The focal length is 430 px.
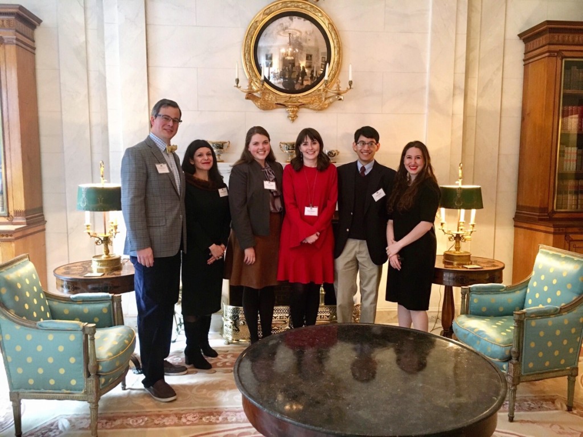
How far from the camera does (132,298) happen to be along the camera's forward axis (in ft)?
12.4

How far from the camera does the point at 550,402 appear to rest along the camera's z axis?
249 cm

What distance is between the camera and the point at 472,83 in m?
3.87

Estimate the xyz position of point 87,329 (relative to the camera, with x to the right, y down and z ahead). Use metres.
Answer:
(-0.97, 0.53, 2.06)

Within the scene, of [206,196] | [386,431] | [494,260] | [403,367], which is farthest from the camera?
[494,260]

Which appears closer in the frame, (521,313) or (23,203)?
(521,313)

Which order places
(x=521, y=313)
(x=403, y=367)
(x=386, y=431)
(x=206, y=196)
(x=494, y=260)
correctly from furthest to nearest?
(x=494, y=260), (x=206, y=196), (x=521, y=313), (x=403, y=367), (x=386, y=431)

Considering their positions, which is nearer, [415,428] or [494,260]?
[415,428]

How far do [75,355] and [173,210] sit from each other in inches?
34.5

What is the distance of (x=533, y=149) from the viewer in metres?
3.76

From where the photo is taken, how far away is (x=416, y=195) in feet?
8.95

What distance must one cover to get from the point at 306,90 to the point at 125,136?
1567 mm

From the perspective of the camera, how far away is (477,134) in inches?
155

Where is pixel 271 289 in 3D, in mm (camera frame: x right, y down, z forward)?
(-134, 487, 2949)

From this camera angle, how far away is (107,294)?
2549 millimetres

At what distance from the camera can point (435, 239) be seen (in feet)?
9.32

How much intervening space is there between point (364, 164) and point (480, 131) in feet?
5.55

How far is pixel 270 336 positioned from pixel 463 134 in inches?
110

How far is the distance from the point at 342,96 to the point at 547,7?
2.02m

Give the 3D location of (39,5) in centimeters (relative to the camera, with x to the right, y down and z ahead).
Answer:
(-209, -177, 359)

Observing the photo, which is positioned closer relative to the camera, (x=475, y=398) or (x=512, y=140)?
(x=475, y=398)

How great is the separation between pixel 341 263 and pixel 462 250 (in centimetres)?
155

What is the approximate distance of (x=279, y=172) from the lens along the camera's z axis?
114 inches
